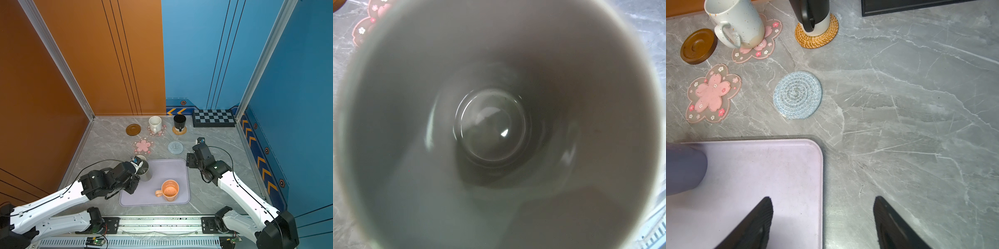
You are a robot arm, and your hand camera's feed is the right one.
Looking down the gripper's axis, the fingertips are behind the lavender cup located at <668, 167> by 112 millimetres.
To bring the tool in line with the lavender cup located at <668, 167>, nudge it left.
